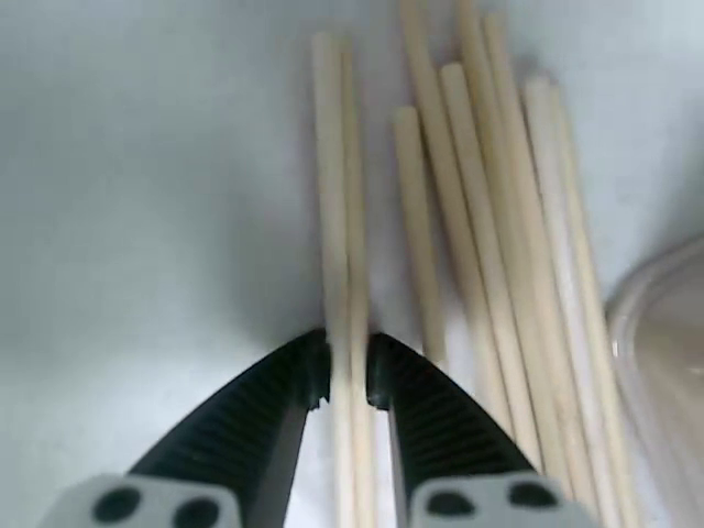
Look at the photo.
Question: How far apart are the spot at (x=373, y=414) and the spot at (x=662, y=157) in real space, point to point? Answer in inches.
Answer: 3.7

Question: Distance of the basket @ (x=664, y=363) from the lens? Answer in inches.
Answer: 4.7

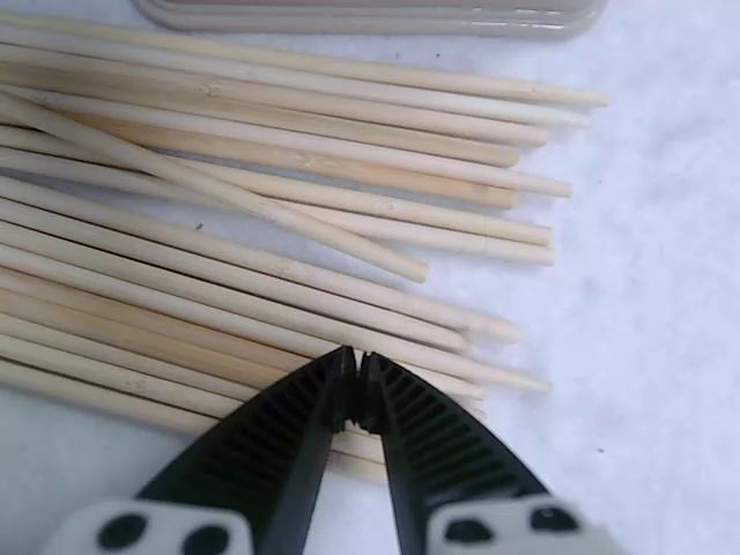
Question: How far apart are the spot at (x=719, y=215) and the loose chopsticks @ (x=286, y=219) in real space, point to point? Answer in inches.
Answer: 5.6

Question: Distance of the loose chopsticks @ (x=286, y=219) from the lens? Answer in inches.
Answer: 6.2

